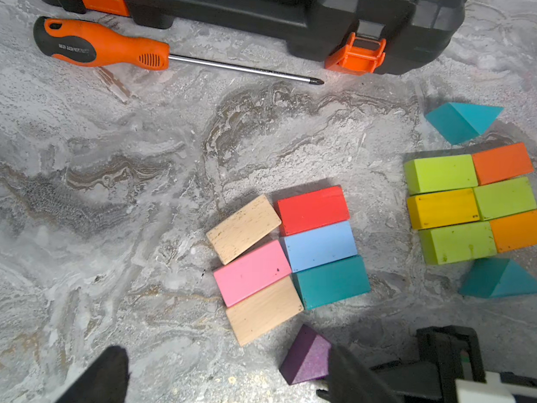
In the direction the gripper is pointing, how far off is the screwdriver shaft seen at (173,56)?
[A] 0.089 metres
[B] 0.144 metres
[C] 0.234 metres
C
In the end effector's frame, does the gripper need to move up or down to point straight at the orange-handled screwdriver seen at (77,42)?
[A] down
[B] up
B
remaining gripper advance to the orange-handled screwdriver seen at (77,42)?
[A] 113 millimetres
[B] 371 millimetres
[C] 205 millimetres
C
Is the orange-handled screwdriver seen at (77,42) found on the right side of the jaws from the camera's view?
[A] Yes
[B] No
B
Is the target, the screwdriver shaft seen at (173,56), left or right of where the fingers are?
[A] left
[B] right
A
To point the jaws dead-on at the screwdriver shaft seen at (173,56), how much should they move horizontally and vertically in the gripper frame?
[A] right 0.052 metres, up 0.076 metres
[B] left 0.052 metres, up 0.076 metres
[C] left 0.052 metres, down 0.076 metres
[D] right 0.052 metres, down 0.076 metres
B
